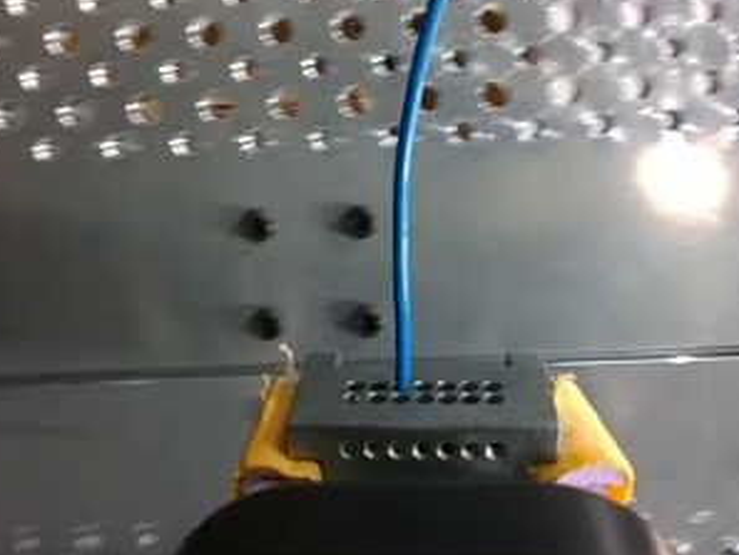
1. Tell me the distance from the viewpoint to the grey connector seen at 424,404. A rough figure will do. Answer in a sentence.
The distance between the lens and the grey connector seen at 424,404 is 11cm.
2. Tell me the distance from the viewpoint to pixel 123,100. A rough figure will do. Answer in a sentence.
The distance between the lens and pixel 123,100 is 22cm.
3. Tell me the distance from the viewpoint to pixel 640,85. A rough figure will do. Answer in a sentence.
The distance between the lens and pixel 640,85 is 21cm.
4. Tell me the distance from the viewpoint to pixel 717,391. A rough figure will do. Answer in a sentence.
The distance between the lens and pixel 717,391 is 23cm.
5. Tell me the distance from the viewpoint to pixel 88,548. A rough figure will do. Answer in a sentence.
The distance between the lens and pixel 88,548 is 25cm.
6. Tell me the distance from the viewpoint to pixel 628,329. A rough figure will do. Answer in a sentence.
The distance between the lens and pixel 628,329 is 22cm.
